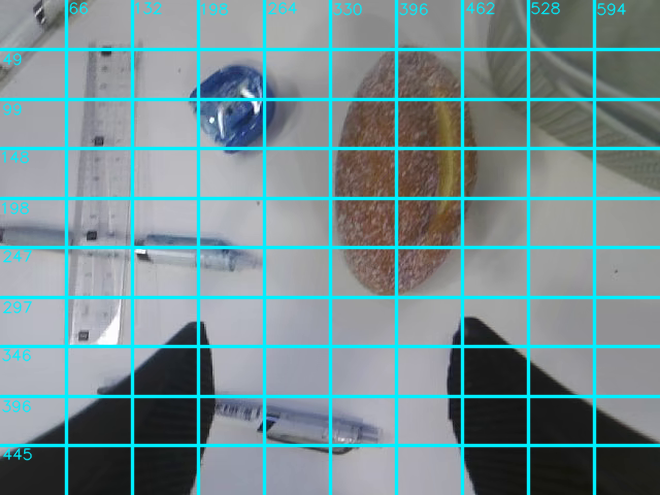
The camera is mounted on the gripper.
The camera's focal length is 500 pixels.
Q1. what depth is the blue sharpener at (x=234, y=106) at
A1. around 25.6 cm

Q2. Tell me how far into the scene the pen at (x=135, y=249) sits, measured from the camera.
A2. around 26.8 cm

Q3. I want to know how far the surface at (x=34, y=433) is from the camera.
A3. around 27.3 cm

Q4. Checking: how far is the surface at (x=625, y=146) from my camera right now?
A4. around 20.0 cm

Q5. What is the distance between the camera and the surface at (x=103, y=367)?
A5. around 27.2 cm

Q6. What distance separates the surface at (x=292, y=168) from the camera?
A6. around 27.2 cm

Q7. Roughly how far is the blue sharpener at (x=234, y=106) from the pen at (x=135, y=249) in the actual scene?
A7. around 9.1 cm

